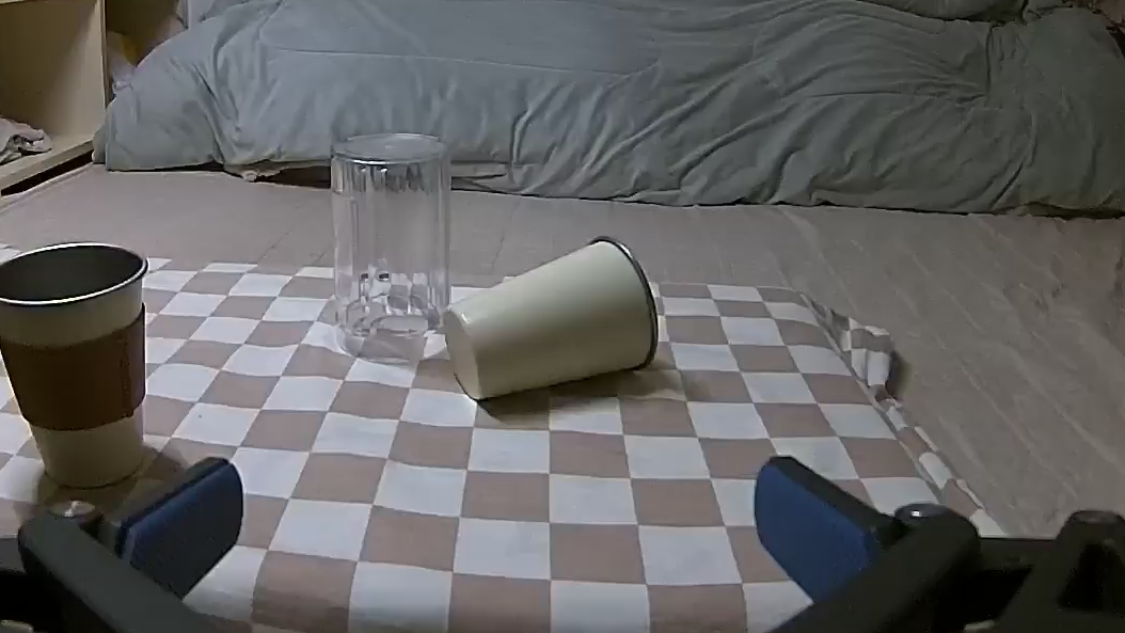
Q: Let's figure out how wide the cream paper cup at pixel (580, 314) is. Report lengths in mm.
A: 67 millimeters
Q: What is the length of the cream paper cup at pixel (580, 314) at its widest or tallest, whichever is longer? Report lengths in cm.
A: 11.8 centimeters
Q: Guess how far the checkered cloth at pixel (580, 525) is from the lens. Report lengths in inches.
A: 13.5 inches
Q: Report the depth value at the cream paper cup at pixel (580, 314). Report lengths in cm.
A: 43.8 centimeters
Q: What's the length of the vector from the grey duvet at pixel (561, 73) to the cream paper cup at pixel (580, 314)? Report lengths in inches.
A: 32.3 inches
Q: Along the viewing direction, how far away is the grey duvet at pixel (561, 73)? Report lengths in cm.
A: 119.2 centimeters
